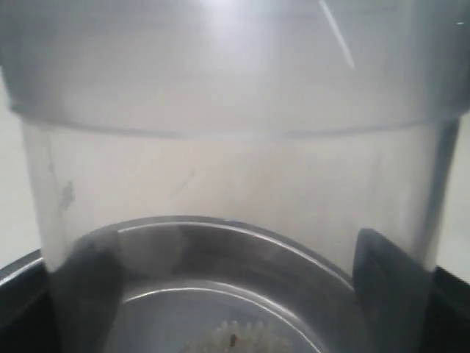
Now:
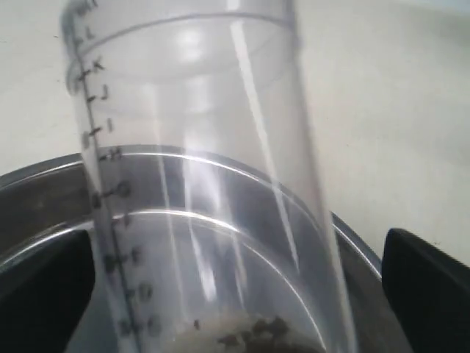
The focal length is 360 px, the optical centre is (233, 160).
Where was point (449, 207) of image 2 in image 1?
out of view
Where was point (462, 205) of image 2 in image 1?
out of view
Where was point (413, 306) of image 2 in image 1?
on the gripper
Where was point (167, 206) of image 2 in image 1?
[218, 278]
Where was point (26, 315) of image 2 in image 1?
on the gripper
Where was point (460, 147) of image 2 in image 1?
out of view
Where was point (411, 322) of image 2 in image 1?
on the gripper
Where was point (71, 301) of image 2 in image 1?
on the gripper
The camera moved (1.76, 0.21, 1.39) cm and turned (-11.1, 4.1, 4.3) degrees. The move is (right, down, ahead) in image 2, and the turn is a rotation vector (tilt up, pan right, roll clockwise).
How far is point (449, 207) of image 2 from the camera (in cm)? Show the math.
In image 1: out of view, so can't triangulate
Depth by eye ≈ 26.9 cm
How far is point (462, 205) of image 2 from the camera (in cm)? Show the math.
In image 1: out of view, so can't triangulate
Depth by eye ≈ 27.2 cm
